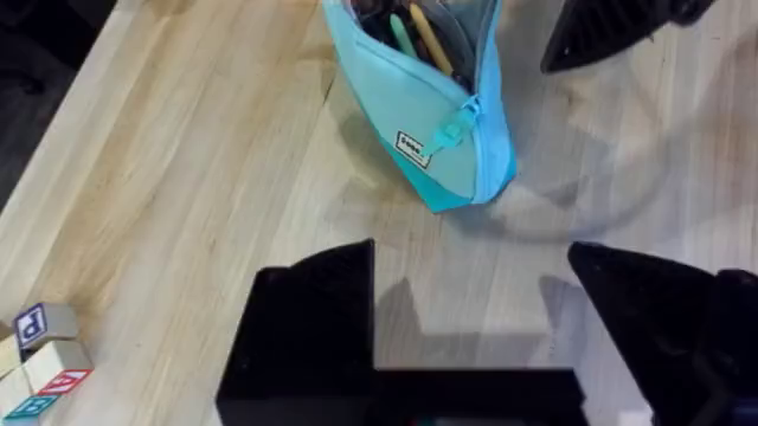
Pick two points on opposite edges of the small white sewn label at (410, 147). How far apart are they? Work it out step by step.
Physical size ≈ 3.1 cm
Edge pixels: (396, 138), (429, 160)
Apparent size = sqrt((429 - 396)^2 + (160 - 138)^2) = 40 px
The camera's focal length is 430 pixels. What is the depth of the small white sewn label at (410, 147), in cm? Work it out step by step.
Distance = focal length * physical size / apparent size = 430 * 3.1 / 40 = 33.3 cm
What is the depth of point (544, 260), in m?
0.313
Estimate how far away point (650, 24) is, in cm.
15.0
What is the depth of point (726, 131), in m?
0.314
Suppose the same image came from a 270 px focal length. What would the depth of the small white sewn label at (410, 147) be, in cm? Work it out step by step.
Distance = focal length * physical size / apparent size = 270 * 3.1 / 40 = 20.9 cm
